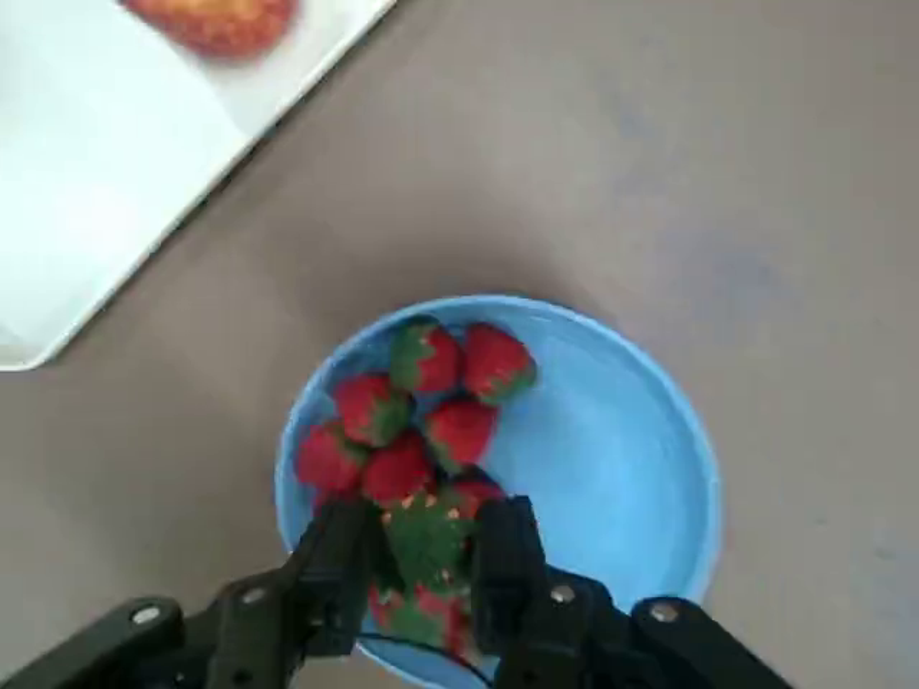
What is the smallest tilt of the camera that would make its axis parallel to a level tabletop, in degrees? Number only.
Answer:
77
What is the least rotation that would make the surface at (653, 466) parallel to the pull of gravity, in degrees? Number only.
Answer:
69
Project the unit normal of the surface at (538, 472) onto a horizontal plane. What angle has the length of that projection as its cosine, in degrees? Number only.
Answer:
89
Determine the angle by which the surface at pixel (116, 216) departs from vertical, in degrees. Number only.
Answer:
89
